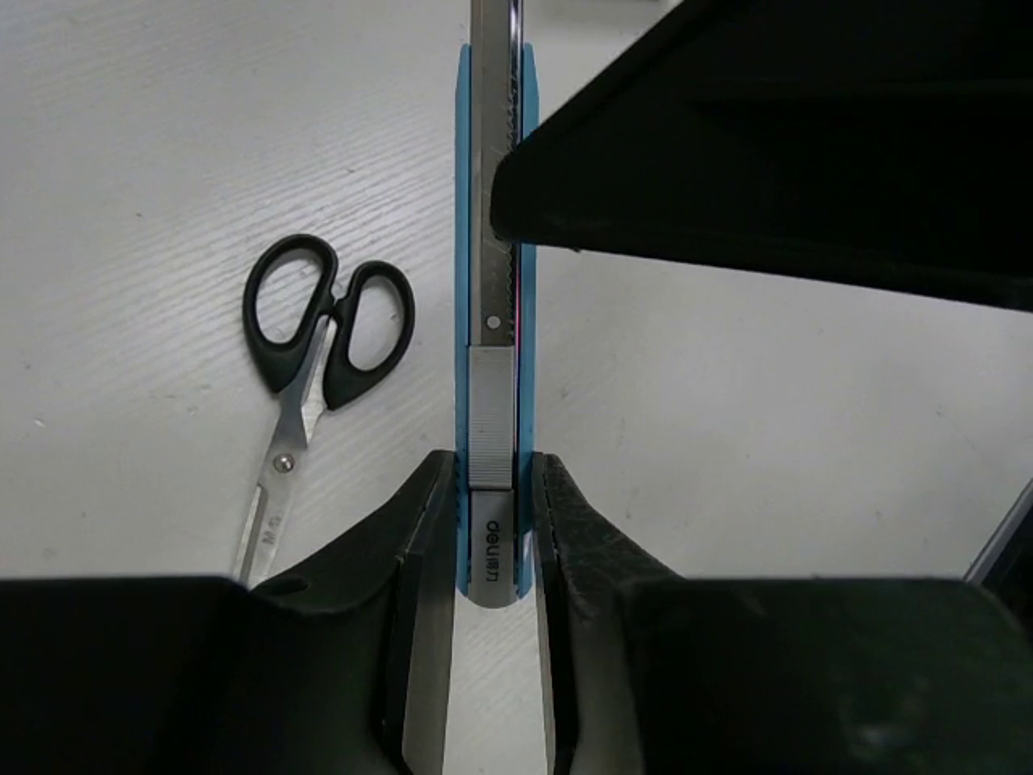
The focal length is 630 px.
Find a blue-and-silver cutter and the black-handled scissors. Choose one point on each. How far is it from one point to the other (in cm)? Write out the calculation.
Blue-and-silver cutter: at (496, 92), depth ≈ 13.2 cm
Black-handled scissors: at (288, 364), depth ≈ 23.4 cm
Difference across the image ≈ 9.6 cm
Depth difference = 23.4 - 13.2 = 10.2 cm
Total distance = √(difference across the image² + depth difference²) = √(9.6² + 10.2²) = 14.0 cm
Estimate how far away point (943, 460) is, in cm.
38.7
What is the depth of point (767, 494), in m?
0.326
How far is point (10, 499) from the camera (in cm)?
20.0
